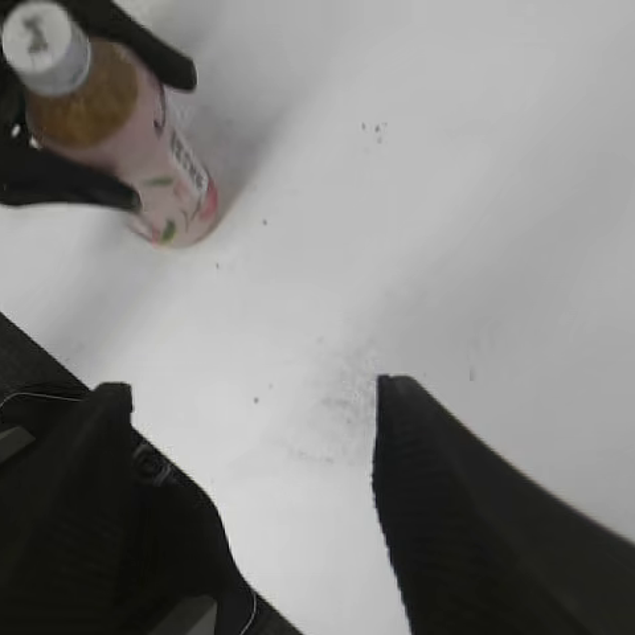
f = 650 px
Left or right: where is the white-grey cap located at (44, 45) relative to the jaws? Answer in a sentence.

Aligning the TCP with the white-grey cap located at (44, 45) requires a shift to the left.

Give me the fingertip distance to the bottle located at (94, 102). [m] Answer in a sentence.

The gap between the jaw tips and the bottle located at (94, 102) is about 0.187 metres.

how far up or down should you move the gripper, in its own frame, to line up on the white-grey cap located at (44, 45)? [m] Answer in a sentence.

For the arm to point straight at the white-grey cap located at (44, 45), its up/down shift in the tool frame is 0.056 metres up.

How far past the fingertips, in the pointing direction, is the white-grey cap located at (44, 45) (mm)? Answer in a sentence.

The approach depth from the fingertips to the white-grey cap located at (44, 45) is about 161 millimetres.

